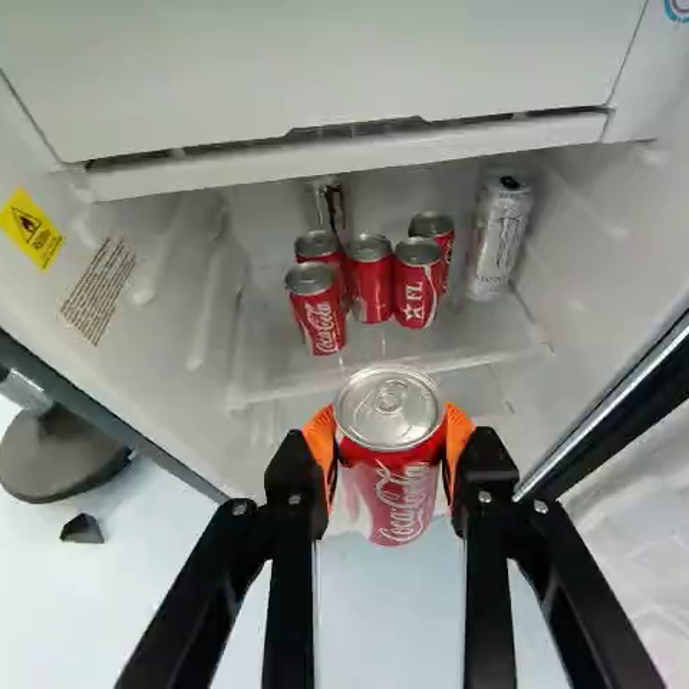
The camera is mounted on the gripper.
**Estimate the silver can at <505, 194>'s real width, not how big it looks in the image.**
0.056 m

**Estimate the red can at <313, 297>'s real width, not how big it looks in the image.**
0.050 m

**Estimate the physical length of the red can at <313, 297> from the picture.**
0.106 m

**Work out how long the silver can at <505, 194> is.**
0.151 m

